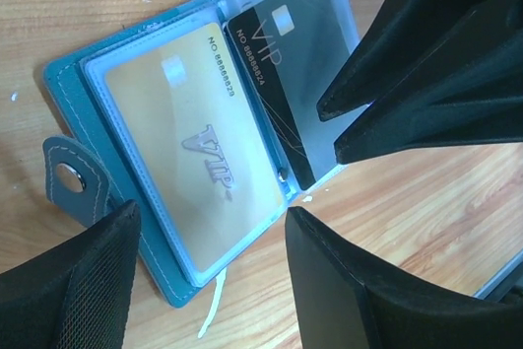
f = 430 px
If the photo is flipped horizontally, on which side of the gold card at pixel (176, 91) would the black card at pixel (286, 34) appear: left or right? Left
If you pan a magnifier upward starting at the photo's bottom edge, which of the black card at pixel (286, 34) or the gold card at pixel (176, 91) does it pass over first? The gold card
